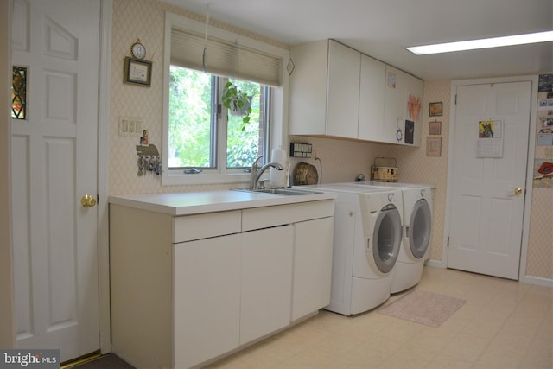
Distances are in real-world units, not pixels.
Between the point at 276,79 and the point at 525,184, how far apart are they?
2.80 m

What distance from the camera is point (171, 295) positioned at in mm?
2039

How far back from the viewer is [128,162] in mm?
2496

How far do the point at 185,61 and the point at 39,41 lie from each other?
0.90 metres

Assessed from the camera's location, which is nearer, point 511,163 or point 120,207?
point 120,207

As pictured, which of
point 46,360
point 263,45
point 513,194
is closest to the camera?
point 46,360

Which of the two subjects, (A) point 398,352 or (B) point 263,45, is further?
(B) point 263,45

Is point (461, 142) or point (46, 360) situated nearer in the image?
point (46, 360)

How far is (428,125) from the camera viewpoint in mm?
4820

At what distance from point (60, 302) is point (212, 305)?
0.83 m

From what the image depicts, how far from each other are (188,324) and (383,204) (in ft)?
5.98

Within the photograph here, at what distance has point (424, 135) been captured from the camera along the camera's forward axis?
4.85 metres

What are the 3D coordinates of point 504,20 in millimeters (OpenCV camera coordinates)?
(1483, -1070, 2703)

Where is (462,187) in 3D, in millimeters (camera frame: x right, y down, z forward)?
(2062, 29, 4594)

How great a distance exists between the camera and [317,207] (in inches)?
117

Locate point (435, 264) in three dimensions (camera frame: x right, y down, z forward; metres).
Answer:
(1.83, 0.93, 4.78)

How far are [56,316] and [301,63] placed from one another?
2.55 metres

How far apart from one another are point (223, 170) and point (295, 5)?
49.7 inches

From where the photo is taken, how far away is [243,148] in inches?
132

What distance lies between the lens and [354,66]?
3605mm

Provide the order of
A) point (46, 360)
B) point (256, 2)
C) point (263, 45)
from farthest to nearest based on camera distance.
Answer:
point (263, 45)
point (256, 2)
point (46, 360)

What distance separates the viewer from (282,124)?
3529mm

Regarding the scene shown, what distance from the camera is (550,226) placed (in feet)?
13.5
